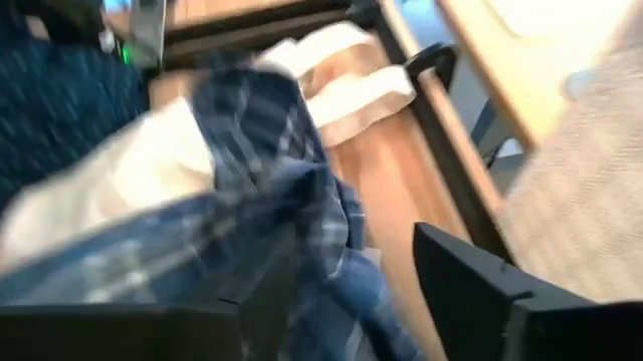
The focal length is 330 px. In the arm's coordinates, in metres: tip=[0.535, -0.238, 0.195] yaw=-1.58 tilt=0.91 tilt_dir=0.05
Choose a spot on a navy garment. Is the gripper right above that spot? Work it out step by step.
Navy garment: at (72, 93)
Spot straight below the gripper: (355, 324)
Error right in the image ≈ -0.284 m
Error up in the image ≈ 0.213 m
Image right, in the arm's axes = (cos(yaw), sin(yaw)) = (cos(-1.58), sin(-1.58)) = (-0.009, -1.000)
Image up, in the arm's axes = (-sin(yaw), cos(yaw)) = (1.000, -0.009)
Move = error right × image right + error up × image up = -0.284 × (-0.009, -1.000) + 0.213 × (1.000, -0.009) = (0.216, 0.282) m
New position = tip + move = (0.535, -0.238) + (0.216, 0.282) = (0.751, 0.044) m
Length of the move = √(0.216² + 0.282²) = 0.355 m
Lined up (within 0.02 m)? 0.355 ≥ 0.02, so no
